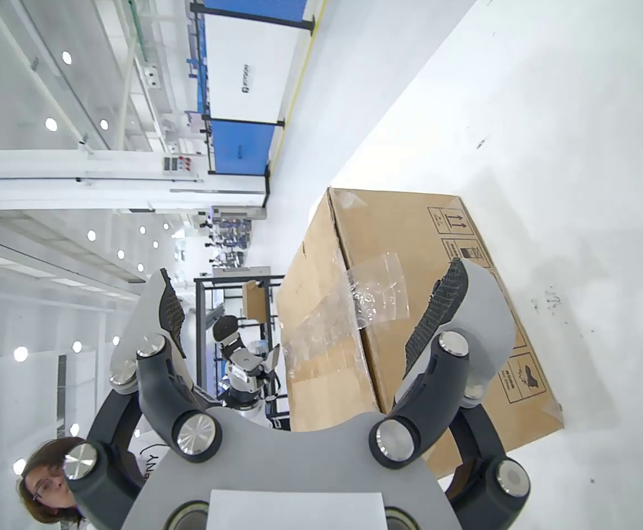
Prompt: Along the viewing direction, how far away is pixel (508, 78)? Use a full sentence.
Response: The camera depth at pixel (508, 78) is 0.234 meters.

Prompt: Looking at this photo, what's the depth of pixel (464, 120)? Use a full sentence.
Response: Measured from the camera, pixel (464, 120) is 0.286 meters away.

Prompt: Tell me how far into the scene pixel (316, 11) sits, measured from the camera. Use a full sentence.
Response: Measured from the camera, pixel (316, 11) is 2.361 meters away.

Prompt: Compute the depth difference, pixel (531, 346) minus pixel (403, 306). Use a full sentence.
Response: The extra depth of pixel (531, 346) over pixel (403, 306) is 0.034 meters.

Prompt: How far away from the viewer does pixel (466, 82) sit? Use a full sentence.
Response: In this image, the depth of pixel (466, 82) is roughly 0.277 meters.

